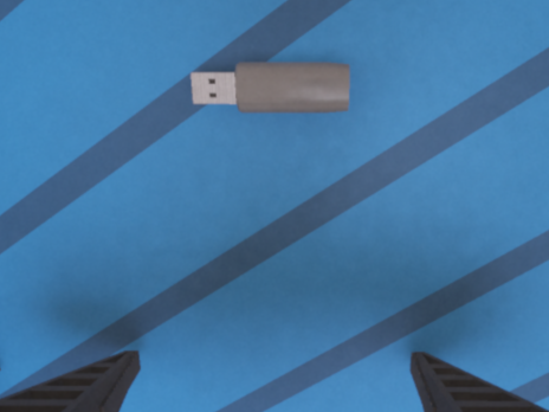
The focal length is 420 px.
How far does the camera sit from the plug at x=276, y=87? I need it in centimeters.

11.2 cm

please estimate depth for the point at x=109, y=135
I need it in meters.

0.131 m

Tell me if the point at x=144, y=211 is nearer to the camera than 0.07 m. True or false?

False

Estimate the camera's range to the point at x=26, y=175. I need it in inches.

5.4 in

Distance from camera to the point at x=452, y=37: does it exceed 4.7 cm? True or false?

True

